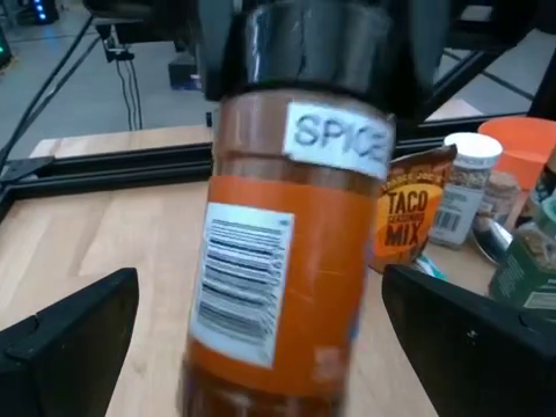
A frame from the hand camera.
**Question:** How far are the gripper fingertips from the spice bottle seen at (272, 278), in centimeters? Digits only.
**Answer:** 3.3

